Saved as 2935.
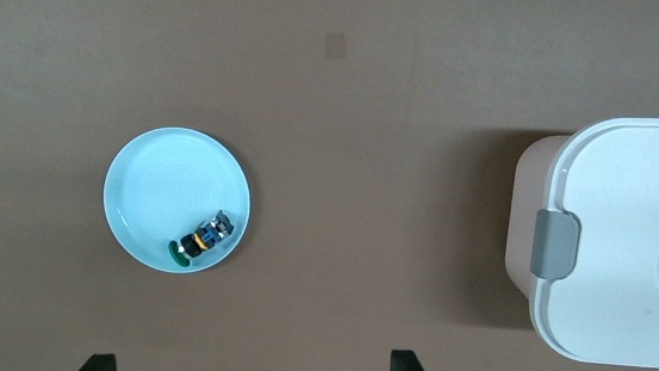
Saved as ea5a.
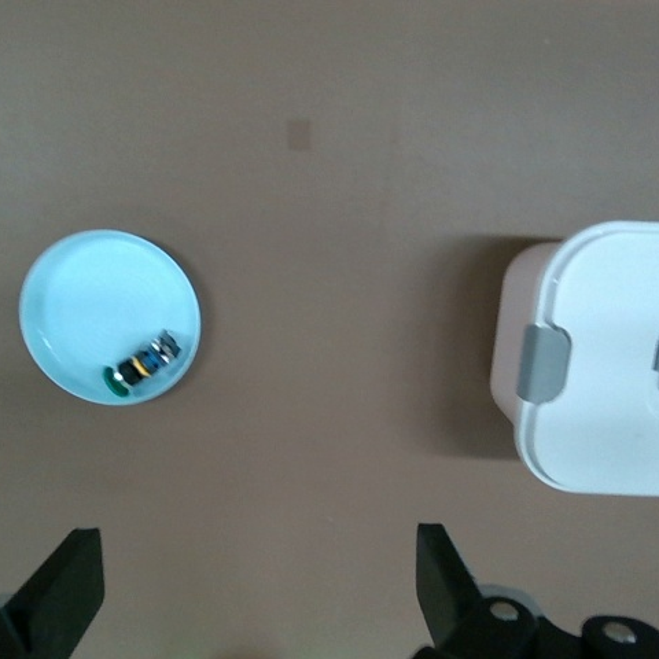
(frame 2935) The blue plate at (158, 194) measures 188 millimetres across.
